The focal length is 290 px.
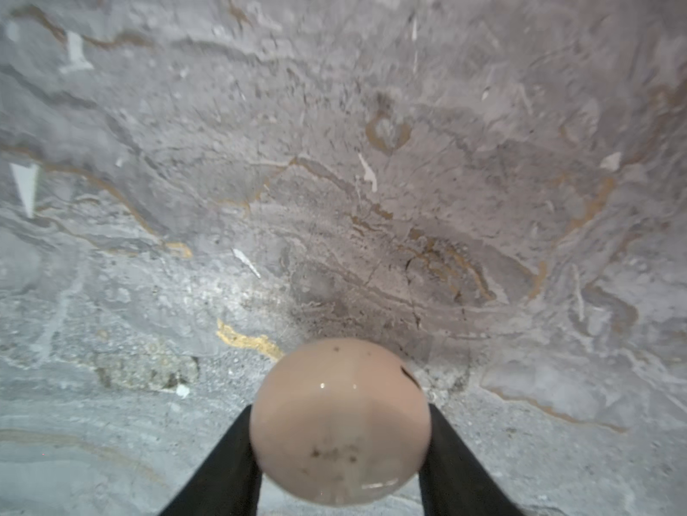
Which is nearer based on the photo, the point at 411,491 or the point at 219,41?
the point at 219,41

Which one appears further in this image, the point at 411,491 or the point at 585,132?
the point at 411,491

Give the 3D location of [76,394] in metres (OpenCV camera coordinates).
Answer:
(-0.120, 0.057, 0.129)

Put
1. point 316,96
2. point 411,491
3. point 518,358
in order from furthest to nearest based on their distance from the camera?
1. point 411,491
2. point 518,358
3. point 316,96

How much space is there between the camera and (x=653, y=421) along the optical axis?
4.88 inches

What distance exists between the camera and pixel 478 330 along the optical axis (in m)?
0.115

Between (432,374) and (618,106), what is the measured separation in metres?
0.107

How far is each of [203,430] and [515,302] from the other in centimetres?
14.4

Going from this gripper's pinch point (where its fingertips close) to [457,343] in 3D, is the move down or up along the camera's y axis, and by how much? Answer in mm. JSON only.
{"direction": "up", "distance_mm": 18}

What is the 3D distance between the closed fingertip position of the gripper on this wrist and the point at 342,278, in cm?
4.5

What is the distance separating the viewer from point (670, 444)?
0.417ft

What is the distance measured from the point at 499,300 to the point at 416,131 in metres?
0.067

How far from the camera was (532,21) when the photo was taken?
8.6 cm

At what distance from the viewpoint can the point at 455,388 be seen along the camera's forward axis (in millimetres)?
122

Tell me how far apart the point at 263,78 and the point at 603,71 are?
106 mm

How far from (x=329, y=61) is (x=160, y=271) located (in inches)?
3.71

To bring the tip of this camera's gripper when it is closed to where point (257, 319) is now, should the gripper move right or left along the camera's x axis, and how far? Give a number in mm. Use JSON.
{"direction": "left", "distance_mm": 35}

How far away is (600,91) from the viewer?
0.296ft

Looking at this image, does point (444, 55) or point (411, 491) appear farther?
point (411, 491)

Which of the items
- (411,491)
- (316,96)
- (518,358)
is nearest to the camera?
(316,96)

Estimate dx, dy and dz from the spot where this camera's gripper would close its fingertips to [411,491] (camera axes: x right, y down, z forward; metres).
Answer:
(0.032, 0.054, 0.043)

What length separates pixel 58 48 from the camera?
0.092m

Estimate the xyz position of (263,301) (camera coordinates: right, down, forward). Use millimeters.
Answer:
(-32, 16, 114)

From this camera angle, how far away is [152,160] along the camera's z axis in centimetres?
10.0

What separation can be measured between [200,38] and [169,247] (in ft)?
0.220

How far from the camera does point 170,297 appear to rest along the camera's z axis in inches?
4.51

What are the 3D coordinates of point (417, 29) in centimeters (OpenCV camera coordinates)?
(2.3, -6.5, 8.7)
